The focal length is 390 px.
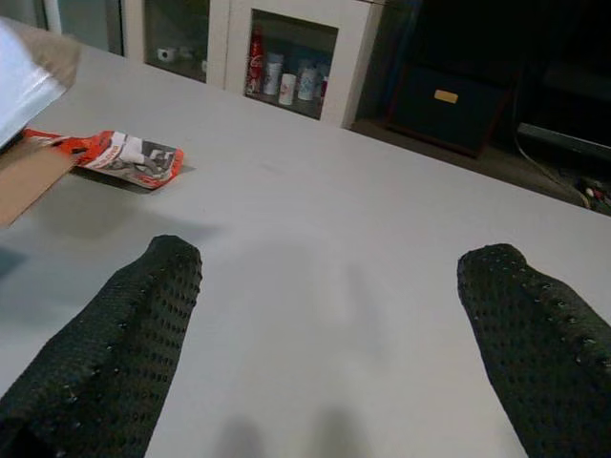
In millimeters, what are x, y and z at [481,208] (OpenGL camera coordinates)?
(178, 17, -389)

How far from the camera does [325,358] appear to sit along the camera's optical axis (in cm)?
19.2

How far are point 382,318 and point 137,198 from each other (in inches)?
7.50

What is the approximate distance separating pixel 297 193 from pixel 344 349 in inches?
6.71

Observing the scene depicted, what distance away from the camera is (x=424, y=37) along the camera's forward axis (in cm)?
84.0

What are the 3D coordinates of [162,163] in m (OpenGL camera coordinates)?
(-0.119, 0.051, -0.321)

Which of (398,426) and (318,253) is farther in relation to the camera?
(318,253)

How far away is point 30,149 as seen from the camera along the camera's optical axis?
0.17 m

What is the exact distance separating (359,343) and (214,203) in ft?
0.51

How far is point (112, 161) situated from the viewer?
30.8cm

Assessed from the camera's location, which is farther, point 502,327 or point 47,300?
point 47,300

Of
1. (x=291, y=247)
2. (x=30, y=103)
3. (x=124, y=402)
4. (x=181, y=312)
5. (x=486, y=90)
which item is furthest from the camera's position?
(x=486, y=90)

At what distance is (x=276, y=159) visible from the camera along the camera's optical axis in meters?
0.40

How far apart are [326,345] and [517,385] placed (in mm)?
131

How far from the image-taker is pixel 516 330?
76 mm

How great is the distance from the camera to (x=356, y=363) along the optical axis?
19.3cm

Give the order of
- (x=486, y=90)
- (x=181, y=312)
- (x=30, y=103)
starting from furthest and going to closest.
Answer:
(x=486, y=90) → (x=30, y=103) → (x=181, y=312)

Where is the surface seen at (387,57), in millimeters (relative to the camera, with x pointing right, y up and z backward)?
(227, 466, -1068)

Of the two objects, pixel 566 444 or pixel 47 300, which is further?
pixel 47 300

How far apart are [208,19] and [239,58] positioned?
156 millimetres

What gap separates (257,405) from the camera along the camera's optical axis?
16.3cm

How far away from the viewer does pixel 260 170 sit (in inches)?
14.41

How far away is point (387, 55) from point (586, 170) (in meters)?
0.58
